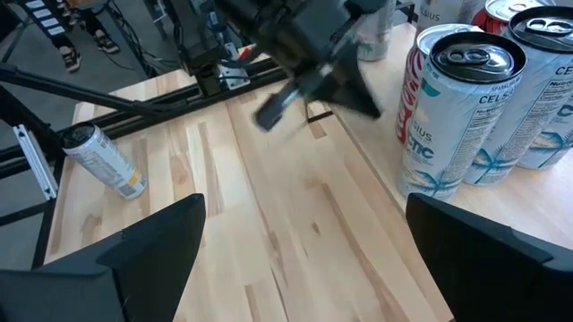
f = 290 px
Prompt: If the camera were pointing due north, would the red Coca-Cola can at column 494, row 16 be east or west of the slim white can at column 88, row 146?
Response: East.

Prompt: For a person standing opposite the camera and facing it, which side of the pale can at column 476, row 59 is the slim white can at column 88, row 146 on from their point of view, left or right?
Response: Right.

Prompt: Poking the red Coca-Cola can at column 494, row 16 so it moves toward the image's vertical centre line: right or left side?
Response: Right.

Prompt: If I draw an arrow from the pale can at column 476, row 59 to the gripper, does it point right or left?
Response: Left.

